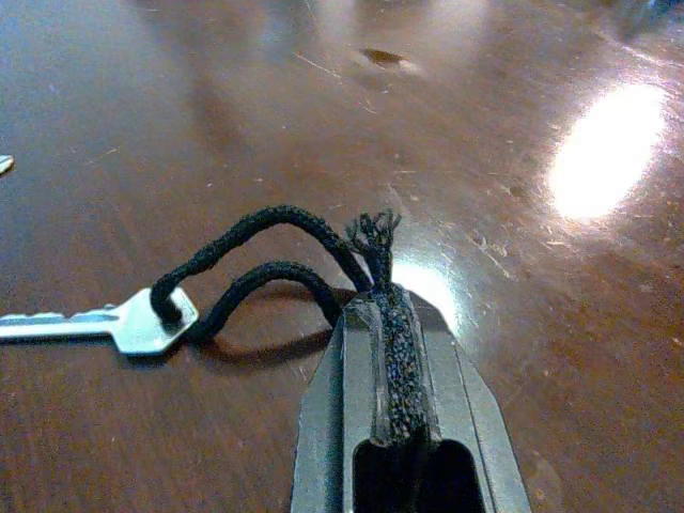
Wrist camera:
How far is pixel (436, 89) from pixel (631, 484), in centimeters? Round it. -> 18 centimeters
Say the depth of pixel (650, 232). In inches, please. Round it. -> 6 inches
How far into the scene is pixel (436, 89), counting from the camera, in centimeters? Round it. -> 22 centimeters
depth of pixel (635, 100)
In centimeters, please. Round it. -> 22 centimeters
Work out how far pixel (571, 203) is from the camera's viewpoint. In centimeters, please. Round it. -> 16 centimeters
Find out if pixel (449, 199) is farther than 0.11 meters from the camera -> Yes
